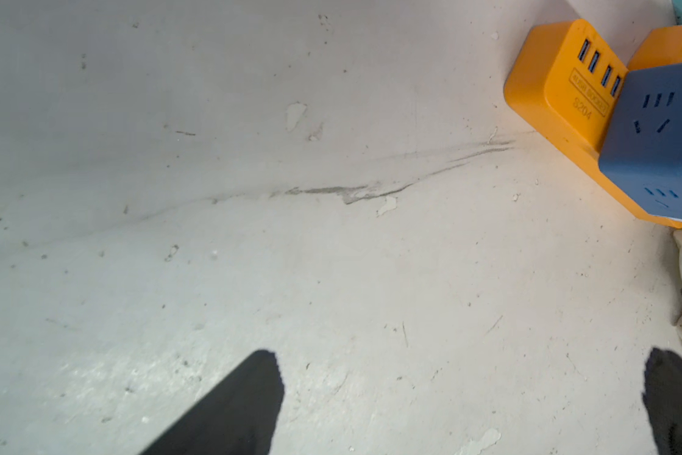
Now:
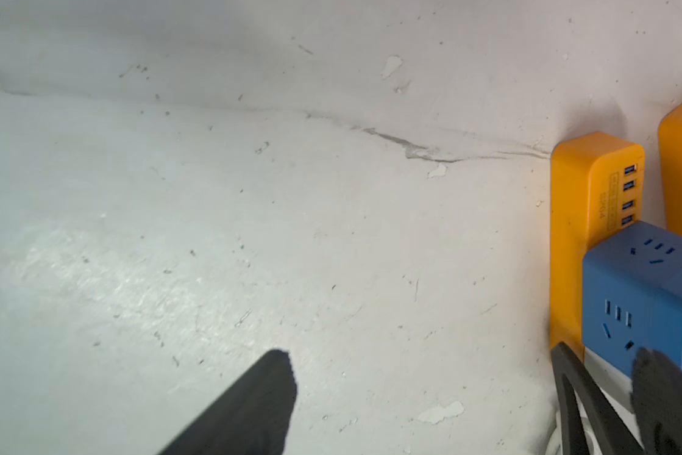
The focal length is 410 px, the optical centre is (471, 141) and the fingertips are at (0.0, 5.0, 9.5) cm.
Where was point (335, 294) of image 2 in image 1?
[312, 372]
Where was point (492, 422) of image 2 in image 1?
[537, 435]
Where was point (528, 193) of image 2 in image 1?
[500, 190]
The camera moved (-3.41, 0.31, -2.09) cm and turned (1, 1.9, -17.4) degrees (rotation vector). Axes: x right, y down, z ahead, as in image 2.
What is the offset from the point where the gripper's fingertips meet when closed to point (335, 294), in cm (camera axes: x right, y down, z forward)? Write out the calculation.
In image 1: (312, 372)
Lens distortion: small
With the camera's turn undone = (312, 372) rotated by (-1, -1.9, 17.4) degrees = (230, 323)
Parallax in x = 230 − 335 = -105 px
Pixels from centre = 230 − 471 = -241 px
Depth = (focal length × move right − pixels from centre × move ahead) / parallax = (410 × (-3.41) − (-241) × (-2.09)) / (-105) = (-1398.1 − 503.69) / (-105) = -1901.79 / (-105) = 18.1 cm
Right of the camera ≈ -6.0 cm
Down from the camera ≈ 6.3 cm
Offset = (right, down, depth) − fingertips = (-6.0, 6.3, 18.1) − (0.0, 5.0, 9.5) = (-6.0, 1.3, 8.6) cm
Would closing now pinch that exact spot? no
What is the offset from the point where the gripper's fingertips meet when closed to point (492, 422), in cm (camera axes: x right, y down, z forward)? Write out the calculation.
In image 1: (537, 435)
Lens distortion: small, but non-square pixels can throw off triangulation
Depth by eye ≈ 26.7 cm
Right of the camera ≈ 1.4 cm
Down from the camera ≈ 17.2 cm
Offset = (right, down, depth) − fingertips = (1.4, 17.2, 26.7) − (0.0, 5.0, 9.5) = (1.4, 12.2, 17.2) cm
Would closing now pinch that exact spot? no
